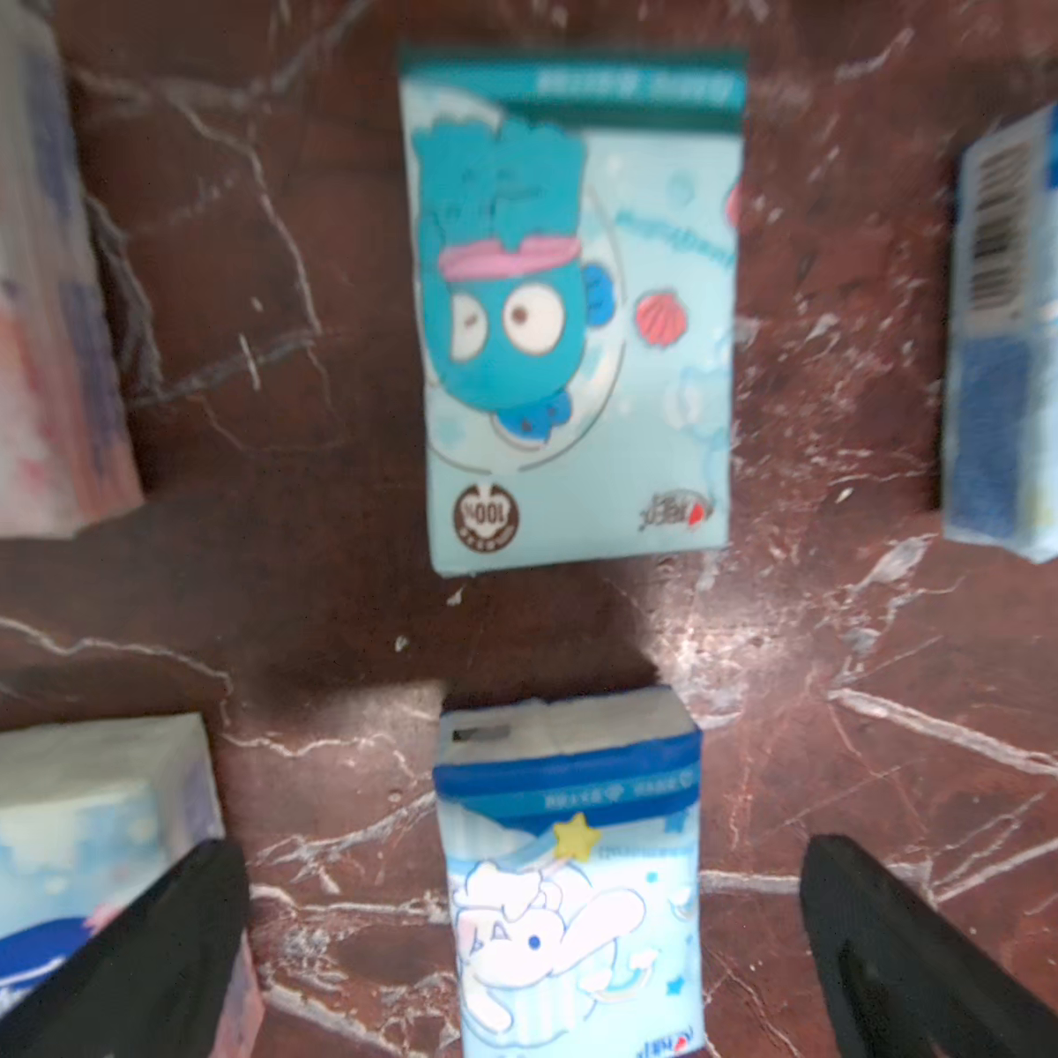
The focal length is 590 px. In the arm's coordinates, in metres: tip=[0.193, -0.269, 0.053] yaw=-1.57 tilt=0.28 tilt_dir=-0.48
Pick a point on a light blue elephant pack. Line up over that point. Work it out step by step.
Light blue elephant pack: pixel (567, 784)
Where the gripper would land: (512, 799)
Gap right in the picture ≈ 0.011 m
Gap up in the picture ≈ 0.002 m
Picture right, in the arm's axes = (cos(yaw), sin(yaw)) = (cos(-1.57), sin(-1.57)) = (0.001, -1.000)
Picture up, in the arm's axes = (-sin(yaw), cos(yaw)) = (1.000, 0.001)
Move = gap right × picture right + gap up × picture up = 0.011 × (0.001, -1.000) + 0.002 × (1.000, 0.001) = (0.002, -0.011) m
New position = tip + move = (0.193, -0.269) + (0.002, -0.011) = (0.195, -0.280) m
Distance to move = √(0.002² + (-0.011)²) = 0.011 m
Lined up before the move (within 0.02 m)? 0.011 < 0.02, so yes
